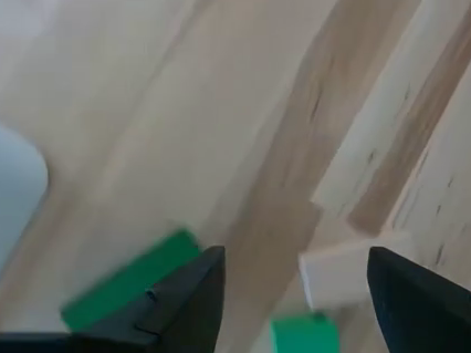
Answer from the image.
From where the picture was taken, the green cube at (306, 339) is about 18.9cm away.
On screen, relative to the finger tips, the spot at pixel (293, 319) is lower.
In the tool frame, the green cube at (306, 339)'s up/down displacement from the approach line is 7.7cm down.
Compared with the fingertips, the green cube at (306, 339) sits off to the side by 0.9cm right.
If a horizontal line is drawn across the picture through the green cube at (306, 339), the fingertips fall above it.
